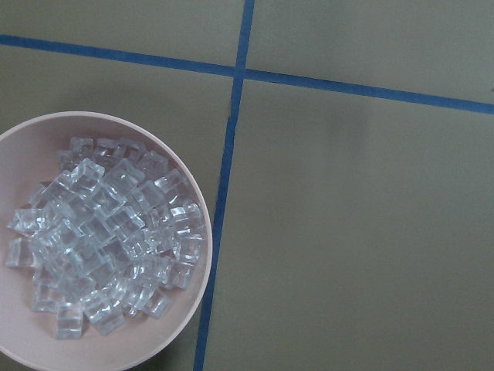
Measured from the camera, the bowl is 11 inches away.
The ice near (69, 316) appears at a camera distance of 12 inches.
